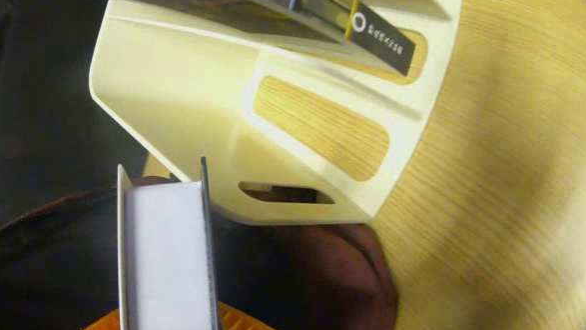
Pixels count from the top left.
Distance of the white book near (167, 325) from the lens?
Answer: 95mm
I need to know: is point (237, 104) nearer the camera than the bookshelf near (316, 64) is?
Answer: nope
Guess how far point (375, 258) is from the lens.
Answer: 222mm
Say the depth of point (401, 157).
Answer: 241mm
Checking: how far is point (363, 145) from my camera right now?
Answer: 261mm
Estimate the real-world distance between point (237, 104) and point (104, 134).
Answer: 296mm
Point (201, 290) or point (104, 134): which one is farther away from the camera?
Answer: point (104, 134)
If I'm looking through this camera, how far away is point (423, 216)?
Answer: 228mm
